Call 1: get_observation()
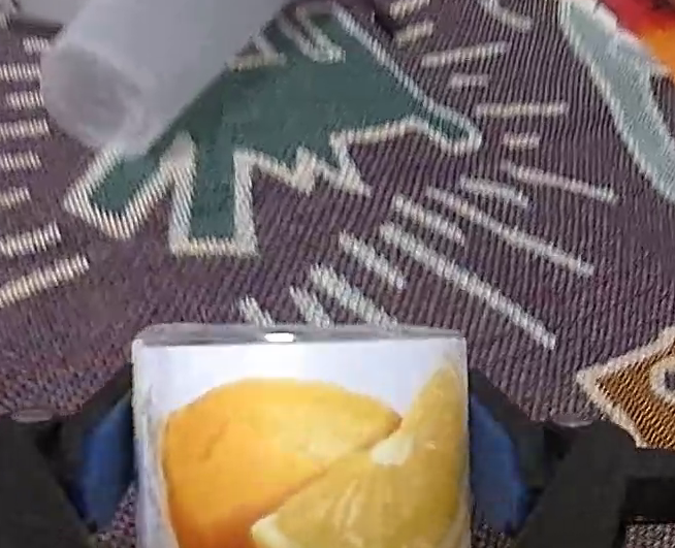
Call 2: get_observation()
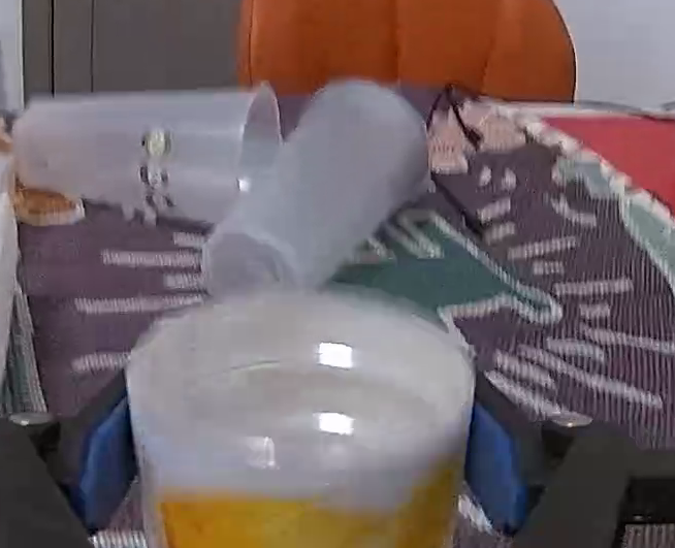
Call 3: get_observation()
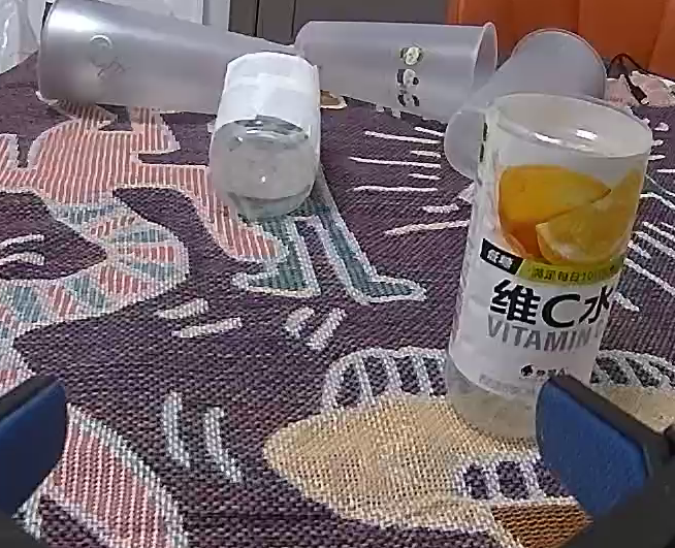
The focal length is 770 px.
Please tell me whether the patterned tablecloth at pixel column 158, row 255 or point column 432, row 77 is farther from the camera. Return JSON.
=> {"estimate": "point column 432, row 77"}
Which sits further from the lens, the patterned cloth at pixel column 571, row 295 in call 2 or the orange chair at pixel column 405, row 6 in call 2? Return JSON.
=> {"estimate": "orange chair"}
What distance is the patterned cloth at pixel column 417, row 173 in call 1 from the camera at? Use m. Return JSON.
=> {"estimate_m": 0.312}
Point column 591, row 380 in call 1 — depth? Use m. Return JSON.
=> {"estimate_m": 0.259}
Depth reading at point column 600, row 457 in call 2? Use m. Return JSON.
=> {"estimate_m": 0.095}
